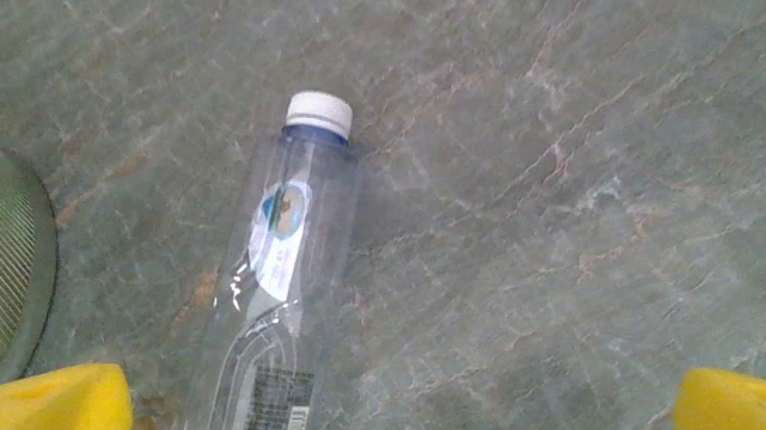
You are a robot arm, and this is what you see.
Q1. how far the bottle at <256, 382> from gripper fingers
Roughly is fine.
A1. 14 cm from the fingertips.

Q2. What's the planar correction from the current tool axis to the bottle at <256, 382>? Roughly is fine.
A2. Move 6 cm left and 9 cm down.

